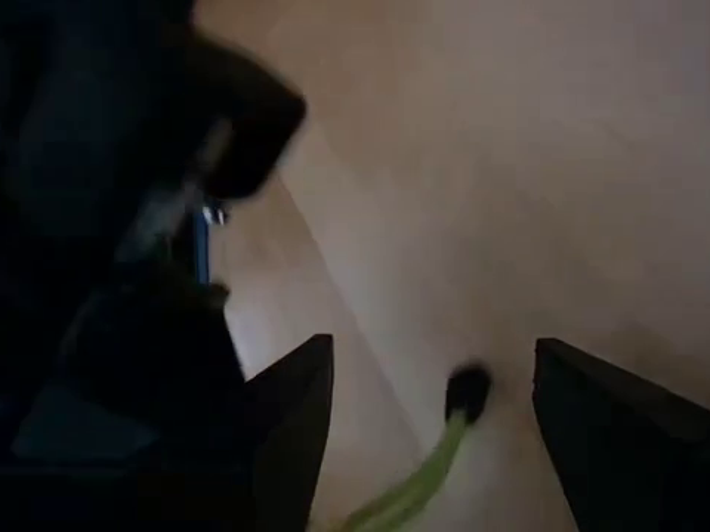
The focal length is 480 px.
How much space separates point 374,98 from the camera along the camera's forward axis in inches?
7.36

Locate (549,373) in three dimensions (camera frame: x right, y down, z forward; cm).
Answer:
(3.7, 2.0, 8.8)

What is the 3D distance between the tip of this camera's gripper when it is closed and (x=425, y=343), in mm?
58

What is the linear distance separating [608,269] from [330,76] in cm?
15.2

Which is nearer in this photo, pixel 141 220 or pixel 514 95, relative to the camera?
pixel 141 220

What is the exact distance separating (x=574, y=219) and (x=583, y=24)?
0.048m

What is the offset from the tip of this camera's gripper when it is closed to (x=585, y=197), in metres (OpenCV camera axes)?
(0.042, -0.037, 0.007)

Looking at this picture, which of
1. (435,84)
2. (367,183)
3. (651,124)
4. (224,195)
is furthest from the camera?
(367,183)

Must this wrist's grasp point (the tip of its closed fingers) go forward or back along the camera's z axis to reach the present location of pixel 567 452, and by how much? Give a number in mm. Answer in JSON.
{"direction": "back", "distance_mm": 26}

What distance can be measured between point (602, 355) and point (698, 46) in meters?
0.071

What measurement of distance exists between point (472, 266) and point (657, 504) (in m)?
0.093

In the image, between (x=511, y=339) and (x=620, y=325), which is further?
(x=511, y=339)

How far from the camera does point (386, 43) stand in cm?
18.0

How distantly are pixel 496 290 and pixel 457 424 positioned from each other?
45mm

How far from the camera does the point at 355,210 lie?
0.654 ft

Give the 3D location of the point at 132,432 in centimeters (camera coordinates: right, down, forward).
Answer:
(-5.4, 4.0, 11.8)

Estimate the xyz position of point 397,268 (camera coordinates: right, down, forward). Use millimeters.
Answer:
(16, 1, 177)

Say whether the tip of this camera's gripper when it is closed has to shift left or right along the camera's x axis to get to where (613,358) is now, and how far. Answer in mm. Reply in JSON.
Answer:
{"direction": "right", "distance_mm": 47}

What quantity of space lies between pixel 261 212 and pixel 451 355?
16.2 centimetres

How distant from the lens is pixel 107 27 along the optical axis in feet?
0.277

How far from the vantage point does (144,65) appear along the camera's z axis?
8.5cm

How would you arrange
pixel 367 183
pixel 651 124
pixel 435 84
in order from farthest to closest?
pixel 367 183 > pixel 435 84 > pixel 651 124

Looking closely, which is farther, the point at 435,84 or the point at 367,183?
the point at 367,183

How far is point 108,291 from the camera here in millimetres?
115

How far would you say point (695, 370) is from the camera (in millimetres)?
97

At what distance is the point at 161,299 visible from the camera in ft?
0.392

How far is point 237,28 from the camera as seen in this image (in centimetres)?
30.7
